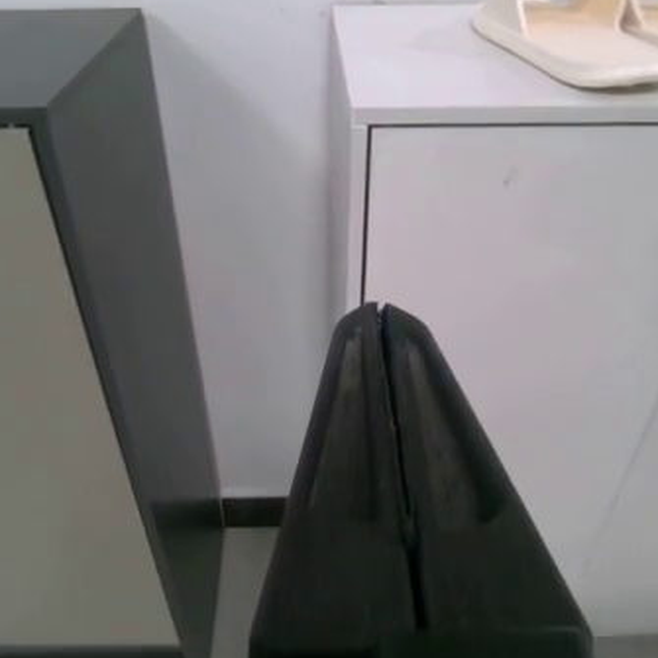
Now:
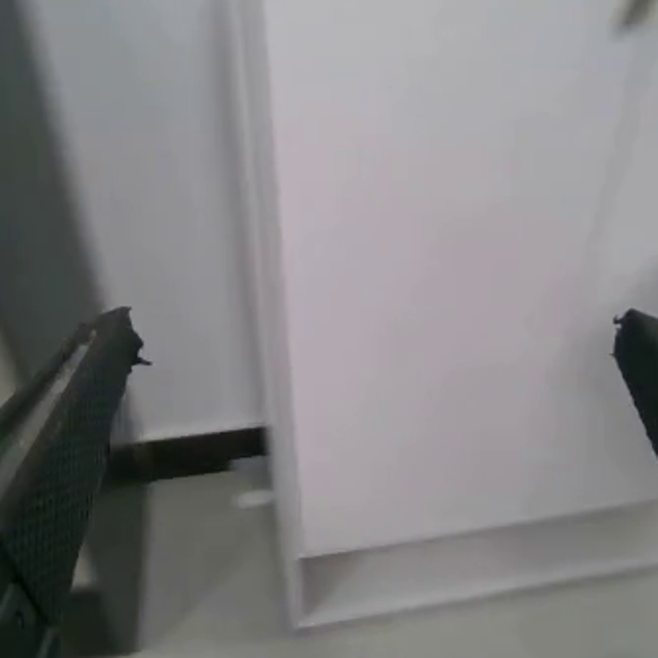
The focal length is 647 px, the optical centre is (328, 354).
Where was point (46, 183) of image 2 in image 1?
[174, 311]
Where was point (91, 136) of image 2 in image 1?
[212, 263]
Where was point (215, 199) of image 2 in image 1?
[311, 317]
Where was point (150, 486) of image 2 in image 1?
[224, 532]
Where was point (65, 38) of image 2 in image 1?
[202, 191]
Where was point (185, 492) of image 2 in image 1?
[253, 544]
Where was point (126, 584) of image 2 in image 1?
[200, 634]
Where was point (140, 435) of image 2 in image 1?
[220, 492]
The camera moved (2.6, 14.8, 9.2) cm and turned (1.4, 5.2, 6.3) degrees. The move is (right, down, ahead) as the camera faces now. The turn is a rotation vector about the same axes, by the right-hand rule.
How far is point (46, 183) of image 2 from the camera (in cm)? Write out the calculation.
Match in image 1: (174, 311)
Lens distortion: small
Corrected for the turn = (174, 311) rotated by (-1.4, -5.2, -6.3) degrees = (108, 347)
Parallax in y = 347 - 183 = 164 px
Pixels from centre = 347 - 354 = -7 px
Depth = (focal length * move down - pixels from centre * move ahead) / parallax = (647 * 14.8 - (-7) * 9.2) / 164 = (9575.6 - (-64.4)) / 164 = 9640 / 164 = 58.8 cm
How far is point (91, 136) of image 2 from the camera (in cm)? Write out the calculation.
Match in image 1: (212, 263)
Lens distortion: small
Corrected for the turn = (212, 263) rotated by (-1.4, -5.2, -6.3) degrees = (142, 294)
Parallax in y = 294 - 136 = 158 px
Pixels from centre = 294 - 354 = -60 px
Depth = (focal length * move down - pixels from centre * move ahead) / parallax = (647 * 14.8 - (-60) * 9.2) / 158 = (9575.6 - (-552)) / 158 = 10127.6 / 158 = 64.1 cm
